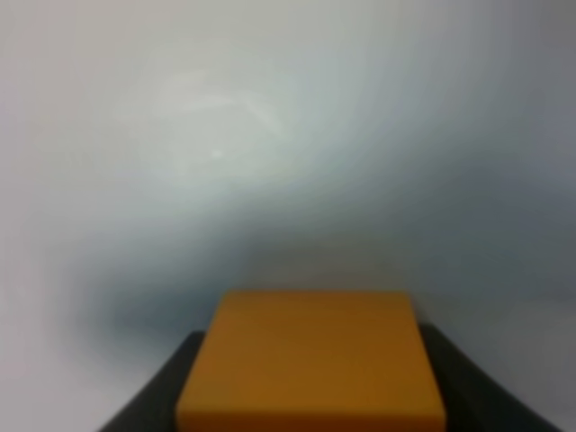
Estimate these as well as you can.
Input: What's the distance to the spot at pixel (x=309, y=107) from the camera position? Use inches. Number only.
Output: 3.8
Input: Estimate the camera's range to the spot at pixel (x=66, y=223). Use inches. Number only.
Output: 4.3
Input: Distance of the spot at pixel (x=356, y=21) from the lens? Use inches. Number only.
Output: 3.6
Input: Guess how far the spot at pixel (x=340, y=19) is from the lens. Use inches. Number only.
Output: 3.6
